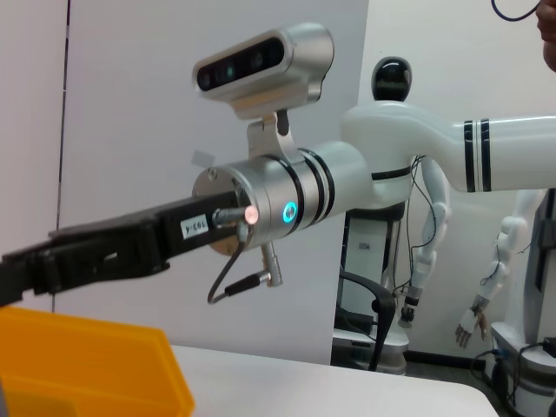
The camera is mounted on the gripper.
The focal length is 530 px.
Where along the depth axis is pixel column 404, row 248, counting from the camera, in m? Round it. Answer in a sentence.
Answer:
The z-distance from the camera to pixel column 404, row 248 is 2.62 meters.
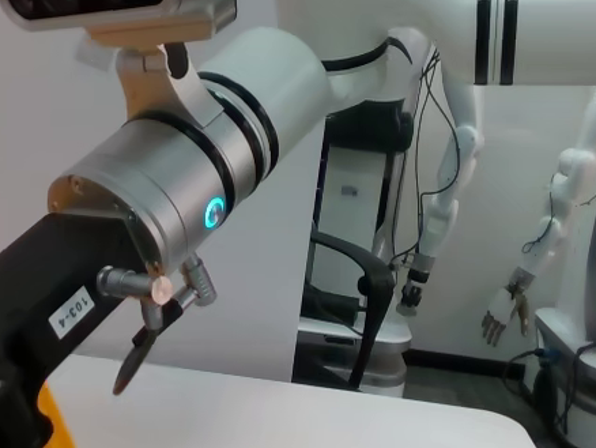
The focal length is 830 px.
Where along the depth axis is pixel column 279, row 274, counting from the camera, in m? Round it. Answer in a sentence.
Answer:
The z-distance from the camera to pixel column 279, row 274 is 0.73 meters.
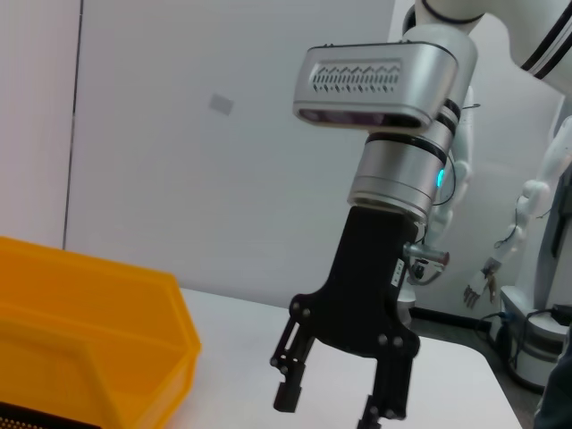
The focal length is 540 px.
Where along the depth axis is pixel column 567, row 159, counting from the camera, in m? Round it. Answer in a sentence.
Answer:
The z-distance from the camera to pixel column 567, row 159 is 2.19 meters.
